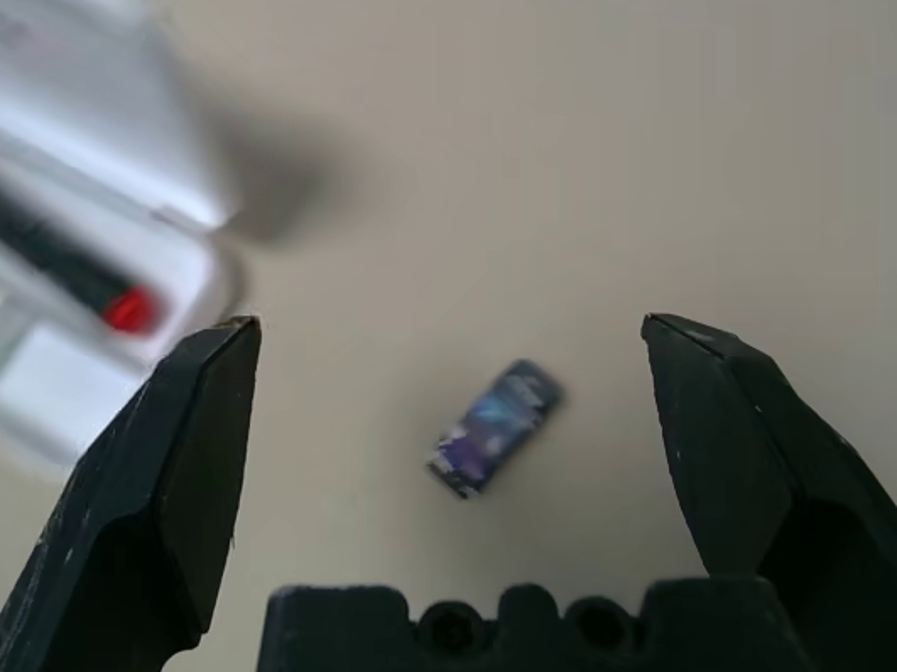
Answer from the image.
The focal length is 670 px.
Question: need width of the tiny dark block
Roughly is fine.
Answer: 2 centimetres

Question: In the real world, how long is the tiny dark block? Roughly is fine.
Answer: close to 4 centimetres

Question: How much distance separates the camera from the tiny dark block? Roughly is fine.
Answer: Maybe 19 centimetres.

